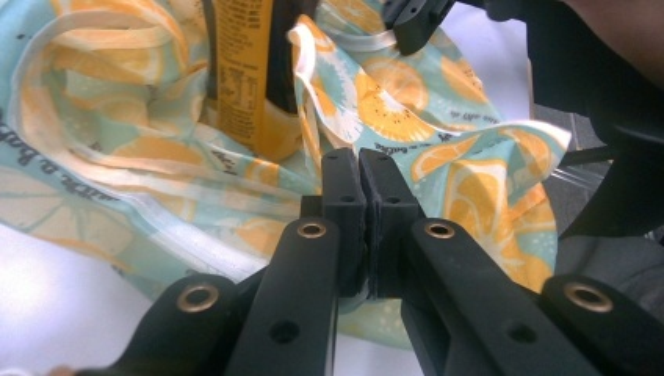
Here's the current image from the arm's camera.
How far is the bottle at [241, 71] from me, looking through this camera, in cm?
15.1 centimetres

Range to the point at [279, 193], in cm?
15.1 centimetres

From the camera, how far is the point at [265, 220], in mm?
143 millimetres

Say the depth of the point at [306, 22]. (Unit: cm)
13.2 centimetres

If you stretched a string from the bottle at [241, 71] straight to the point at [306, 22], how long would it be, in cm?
3.7 centimetres

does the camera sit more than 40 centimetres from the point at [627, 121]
nope

